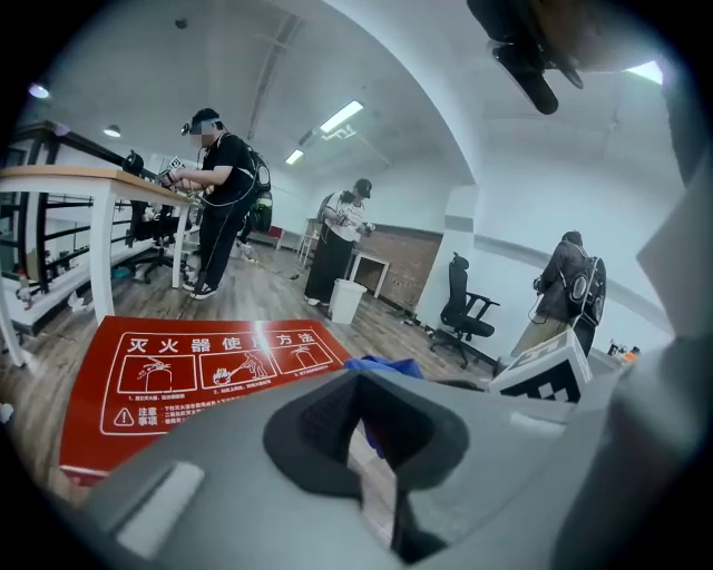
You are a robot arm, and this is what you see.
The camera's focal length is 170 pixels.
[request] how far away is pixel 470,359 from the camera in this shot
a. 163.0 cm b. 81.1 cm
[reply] a.
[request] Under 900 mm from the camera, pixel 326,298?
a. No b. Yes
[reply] a.
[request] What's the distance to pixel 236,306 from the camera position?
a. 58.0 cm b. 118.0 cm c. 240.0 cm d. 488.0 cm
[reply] b.
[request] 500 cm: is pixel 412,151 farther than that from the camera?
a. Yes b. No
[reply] b.
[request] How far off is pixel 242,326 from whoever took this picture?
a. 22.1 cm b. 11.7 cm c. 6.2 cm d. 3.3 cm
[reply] a.
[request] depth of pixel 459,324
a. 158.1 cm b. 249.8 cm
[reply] a.
